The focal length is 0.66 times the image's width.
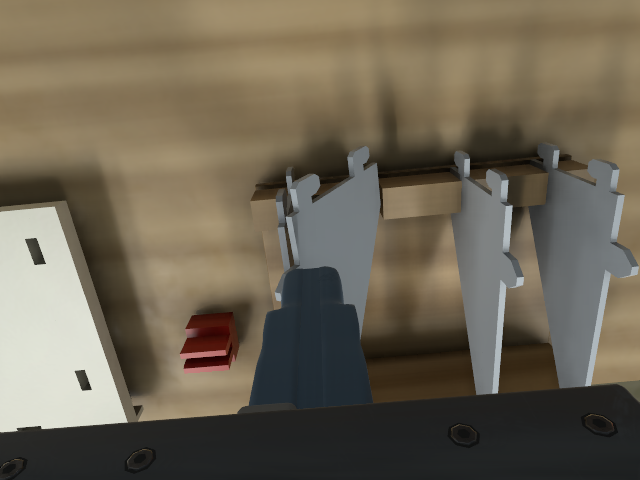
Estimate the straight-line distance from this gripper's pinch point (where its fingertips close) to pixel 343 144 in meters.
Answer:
0.132

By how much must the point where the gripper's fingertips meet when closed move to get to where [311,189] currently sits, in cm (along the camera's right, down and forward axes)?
(-0.1, -4.2, 2.5)

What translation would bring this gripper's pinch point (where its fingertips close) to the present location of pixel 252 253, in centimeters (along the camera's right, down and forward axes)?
(-4.4, -1.0, 13.0)

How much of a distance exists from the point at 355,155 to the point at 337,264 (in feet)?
0.185

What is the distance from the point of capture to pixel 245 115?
0.259m

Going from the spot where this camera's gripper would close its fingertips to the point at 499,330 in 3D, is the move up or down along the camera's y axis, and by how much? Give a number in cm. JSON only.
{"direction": "down", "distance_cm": 2.6}

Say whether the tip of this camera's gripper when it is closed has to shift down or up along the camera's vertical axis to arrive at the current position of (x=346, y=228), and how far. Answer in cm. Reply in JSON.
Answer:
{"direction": "up", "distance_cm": 2.5}

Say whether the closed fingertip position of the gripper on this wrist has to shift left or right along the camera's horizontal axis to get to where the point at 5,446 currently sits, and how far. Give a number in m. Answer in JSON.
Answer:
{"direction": "left", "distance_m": 0.050}

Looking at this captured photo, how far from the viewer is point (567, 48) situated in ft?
0.817

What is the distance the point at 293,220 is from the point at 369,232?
7.3 centimetres

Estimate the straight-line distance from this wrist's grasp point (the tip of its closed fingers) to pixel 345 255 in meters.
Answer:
0.061

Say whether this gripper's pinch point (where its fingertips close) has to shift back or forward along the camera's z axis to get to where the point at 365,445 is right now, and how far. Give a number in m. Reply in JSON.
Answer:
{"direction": "back", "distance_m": 0.097}

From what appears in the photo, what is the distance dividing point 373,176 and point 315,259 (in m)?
0.068

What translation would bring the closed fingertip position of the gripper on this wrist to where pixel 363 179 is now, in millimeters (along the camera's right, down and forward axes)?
(26, -52, 65)

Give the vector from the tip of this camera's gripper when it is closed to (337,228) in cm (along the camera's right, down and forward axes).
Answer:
(1.1, -2.5, 4.8)

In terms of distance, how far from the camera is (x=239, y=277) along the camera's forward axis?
0.299 metres

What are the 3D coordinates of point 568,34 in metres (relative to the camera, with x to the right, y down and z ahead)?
(0.143, -0.119, 0.246)

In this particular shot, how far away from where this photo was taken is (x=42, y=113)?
0.841 ft

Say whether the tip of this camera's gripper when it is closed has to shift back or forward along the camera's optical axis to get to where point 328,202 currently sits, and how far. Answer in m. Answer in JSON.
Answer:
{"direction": "forward", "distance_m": 0.038}

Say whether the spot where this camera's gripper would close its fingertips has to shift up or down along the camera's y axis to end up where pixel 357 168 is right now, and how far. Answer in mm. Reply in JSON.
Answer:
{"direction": "up", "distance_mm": 56}
